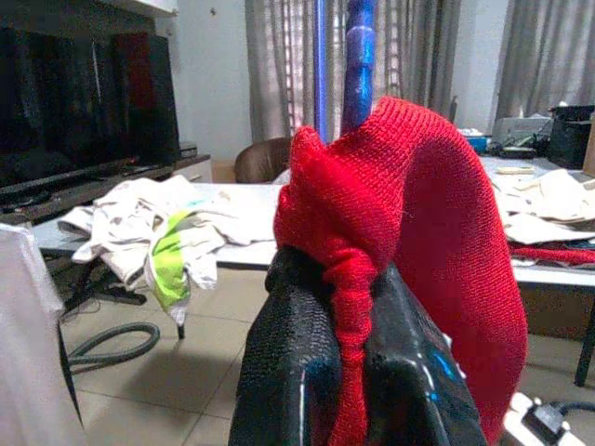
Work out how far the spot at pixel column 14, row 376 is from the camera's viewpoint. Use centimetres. Approximately 82.7 cm.
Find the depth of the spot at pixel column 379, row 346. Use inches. Approximately 2.4 in.
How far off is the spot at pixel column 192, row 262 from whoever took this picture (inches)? Approximately 30.1 in.
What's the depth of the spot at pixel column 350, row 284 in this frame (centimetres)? Approximately 6.4 cm.
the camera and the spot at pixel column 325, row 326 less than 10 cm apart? Yes.
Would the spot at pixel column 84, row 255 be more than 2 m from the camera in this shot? No.
